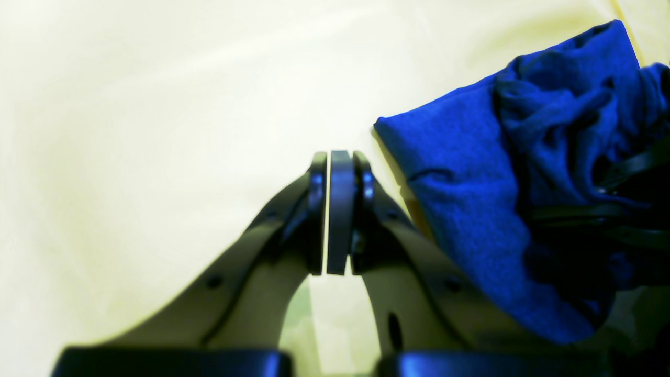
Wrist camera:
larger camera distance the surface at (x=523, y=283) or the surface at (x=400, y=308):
surface at (x=523, y=283)
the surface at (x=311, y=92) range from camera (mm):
189
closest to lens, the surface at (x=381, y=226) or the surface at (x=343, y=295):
surface at (x=381, y=226)
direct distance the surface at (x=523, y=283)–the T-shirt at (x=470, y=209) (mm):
57
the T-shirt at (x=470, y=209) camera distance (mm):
188
